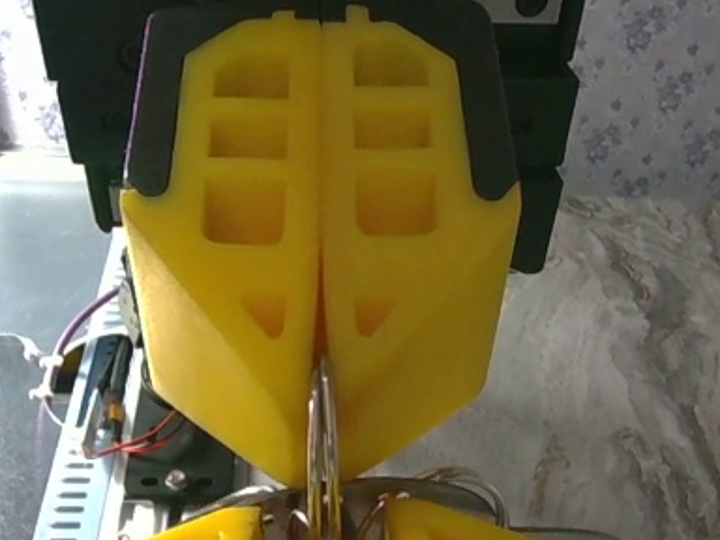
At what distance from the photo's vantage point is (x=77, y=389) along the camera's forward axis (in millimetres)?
524

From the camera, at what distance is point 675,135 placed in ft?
2.66

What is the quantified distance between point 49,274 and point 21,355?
9.1 centimetres

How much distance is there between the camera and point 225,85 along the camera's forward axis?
104mm

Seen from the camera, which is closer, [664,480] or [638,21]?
[664,480]

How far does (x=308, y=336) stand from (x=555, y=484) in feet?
1.53

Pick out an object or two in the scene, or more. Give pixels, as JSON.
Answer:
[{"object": "keyring", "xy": [329, 420]}]

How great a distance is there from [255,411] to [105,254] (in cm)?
58.9

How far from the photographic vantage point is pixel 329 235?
0.290 ft

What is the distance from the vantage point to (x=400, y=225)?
0.10 m

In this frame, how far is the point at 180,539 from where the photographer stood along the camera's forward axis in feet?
0.26

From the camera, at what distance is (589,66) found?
746 mm

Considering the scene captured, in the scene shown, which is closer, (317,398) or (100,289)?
(317,398)

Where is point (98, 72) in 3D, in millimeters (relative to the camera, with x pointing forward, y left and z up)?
(132, 48, 37)

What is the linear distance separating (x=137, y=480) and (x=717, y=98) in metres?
0.69

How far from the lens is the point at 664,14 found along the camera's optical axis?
718 millimetres

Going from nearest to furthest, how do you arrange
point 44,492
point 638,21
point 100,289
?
point 44,492 < point 100,289 < point 638,21

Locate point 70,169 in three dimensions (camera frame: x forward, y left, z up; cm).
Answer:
(72.2, 29.3, 10.1)
